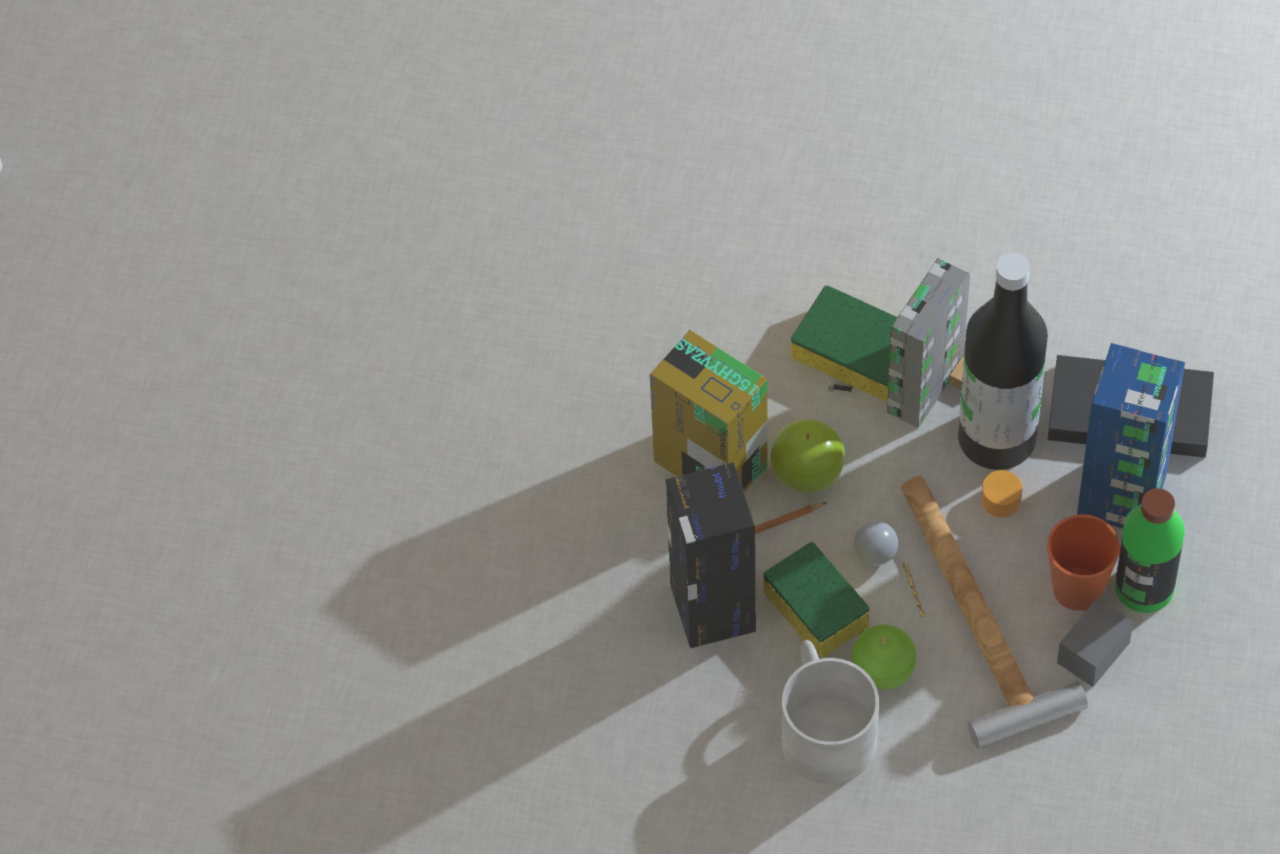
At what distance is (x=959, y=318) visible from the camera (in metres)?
3.850

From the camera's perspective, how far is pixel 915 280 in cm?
399.2

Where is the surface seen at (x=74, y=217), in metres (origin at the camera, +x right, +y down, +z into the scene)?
(-0.571, -0.211, 4.059)

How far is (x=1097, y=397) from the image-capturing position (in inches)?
144.59

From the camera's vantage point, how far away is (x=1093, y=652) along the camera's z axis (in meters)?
3.727

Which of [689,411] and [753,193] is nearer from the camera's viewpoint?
[689,411]

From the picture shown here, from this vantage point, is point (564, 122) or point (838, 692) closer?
point (838, 692)

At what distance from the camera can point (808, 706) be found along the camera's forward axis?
12.298ft

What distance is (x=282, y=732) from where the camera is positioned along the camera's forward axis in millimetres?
3754

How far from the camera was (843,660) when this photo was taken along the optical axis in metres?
3.685

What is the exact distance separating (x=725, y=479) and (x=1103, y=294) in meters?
0.536

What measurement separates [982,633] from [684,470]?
1.089 ft

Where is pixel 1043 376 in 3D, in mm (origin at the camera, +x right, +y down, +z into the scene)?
(380, -48, 3792)

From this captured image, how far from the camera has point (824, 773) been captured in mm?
3693

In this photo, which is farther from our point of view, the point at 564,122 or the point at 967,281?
the point at 564,122

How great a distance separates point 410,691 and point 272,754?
0.466 ft

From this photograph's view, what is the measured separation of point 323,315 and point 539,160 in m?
0.280
